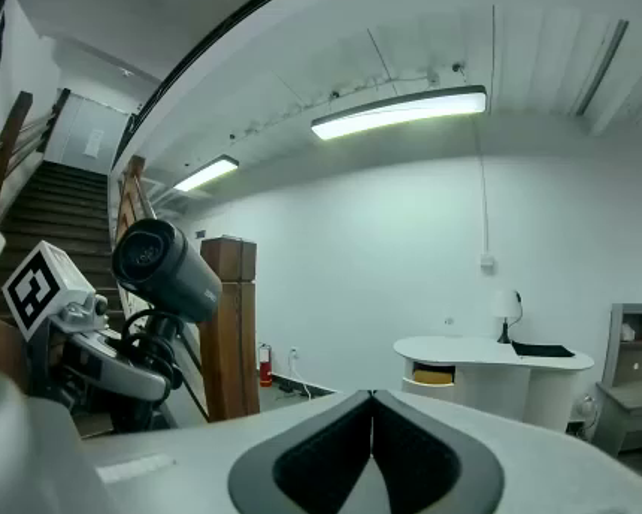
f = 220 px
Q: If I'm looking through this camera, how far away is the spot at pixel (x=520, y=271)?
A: 1.20 m.
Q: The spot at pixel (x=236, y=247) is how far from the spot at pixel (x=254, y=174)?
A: About 2.38 m.
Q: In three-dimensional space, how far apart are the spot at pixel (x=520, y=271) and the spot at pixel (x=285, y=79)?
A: Roughly 2.23 m in a straight line.
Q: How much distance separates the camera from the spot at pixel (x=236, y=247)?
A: Estimated at 0.84 m.
